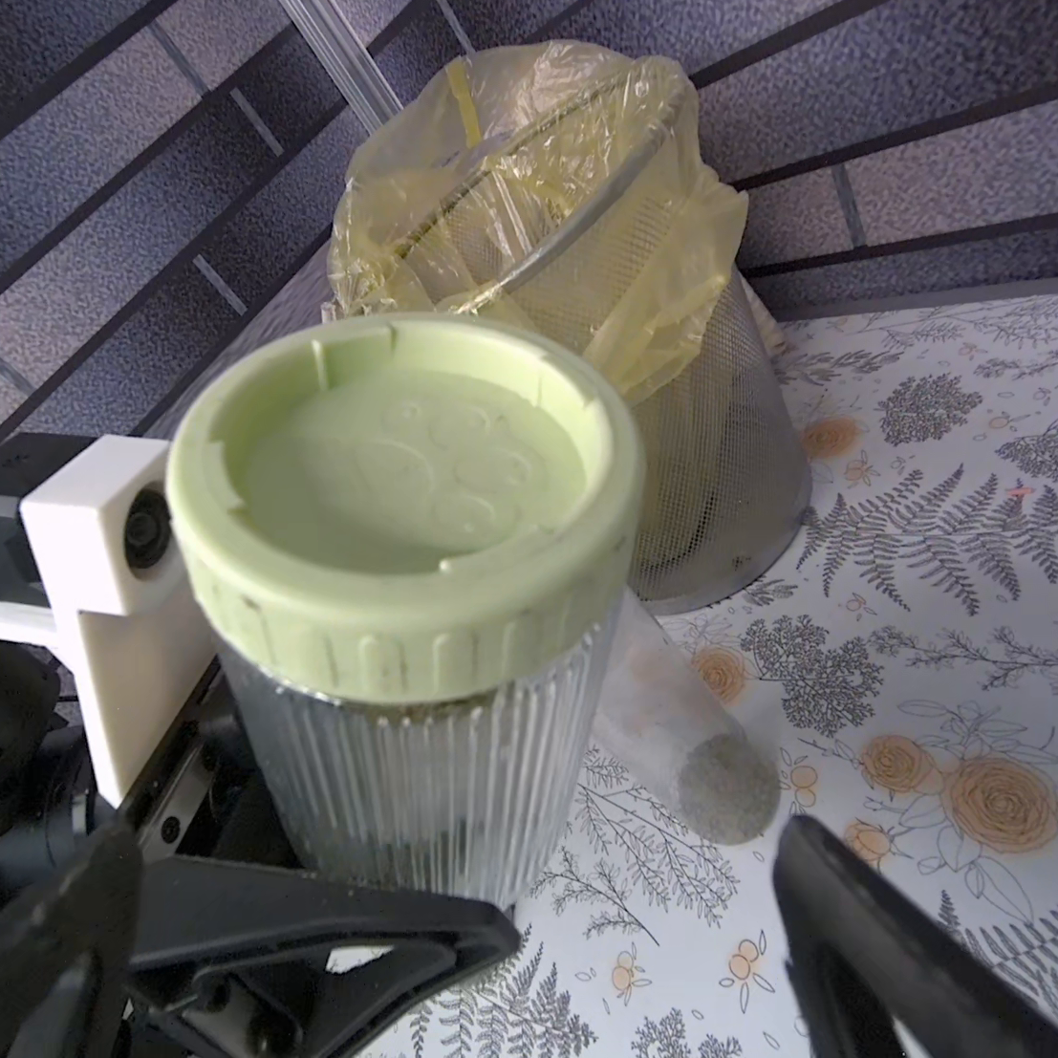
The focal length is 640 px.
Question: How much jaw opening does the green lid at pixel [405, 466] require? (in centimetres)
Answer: 7.1

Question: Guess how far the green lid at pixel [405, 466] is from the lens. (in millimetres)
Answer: 115

